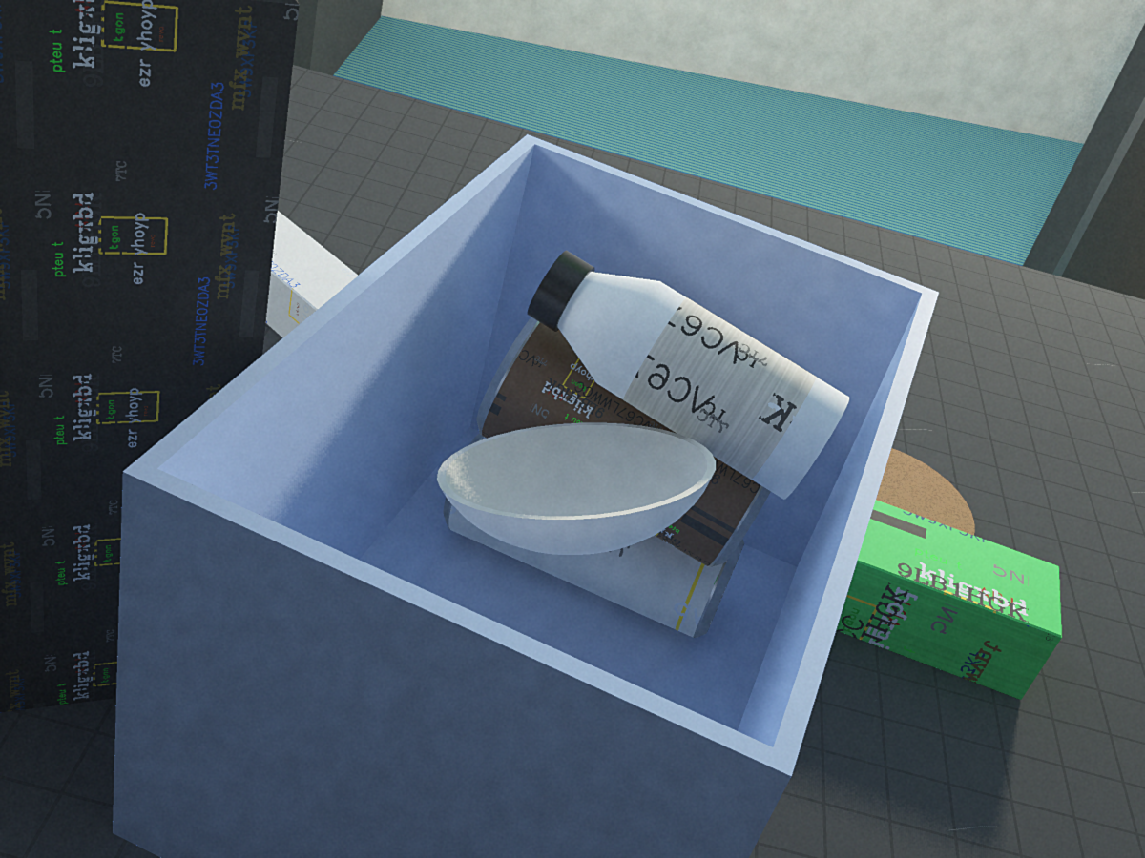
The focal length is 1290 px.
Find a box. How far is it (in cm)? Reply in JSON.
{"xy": [953, 601], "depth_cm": 60.5}
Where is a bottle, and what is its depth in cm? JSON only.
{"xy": [692, 371], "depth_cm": 48.7}
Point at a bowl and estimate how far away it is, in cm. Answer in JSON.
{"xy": [576, 484], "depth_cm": 51.5}
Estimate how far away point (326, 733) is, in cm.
38.9
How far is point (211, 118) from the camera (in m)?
0.370
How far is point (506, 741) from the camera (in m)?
0.362
